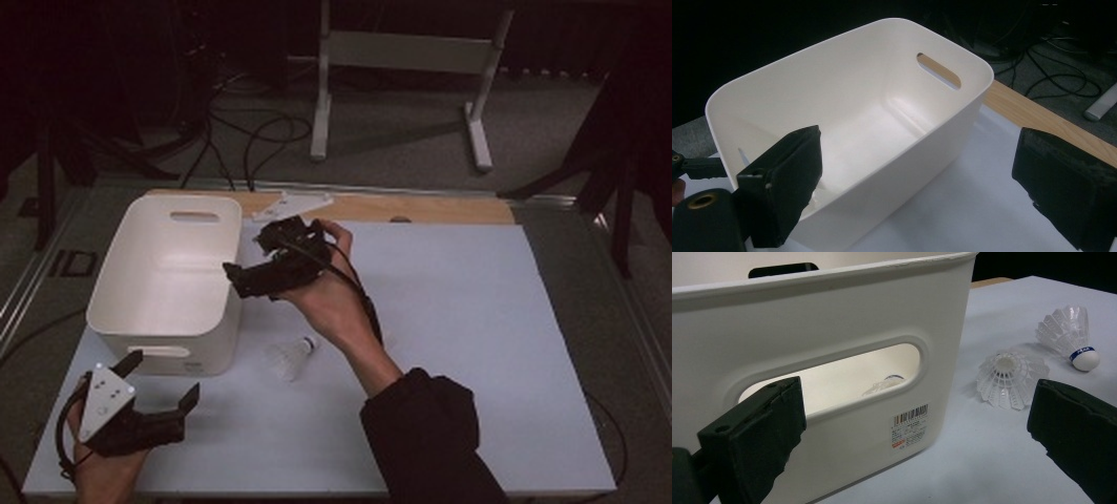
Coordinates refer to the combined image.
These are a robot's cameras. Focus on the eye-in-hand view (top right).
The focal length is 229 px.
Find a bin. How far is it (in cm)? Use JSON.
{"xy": [882, 121], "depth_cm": 38.7}
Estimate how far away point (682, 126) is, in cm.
115.5
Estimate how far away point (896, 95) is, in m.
0.398
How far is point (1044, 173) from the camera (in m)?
0.075
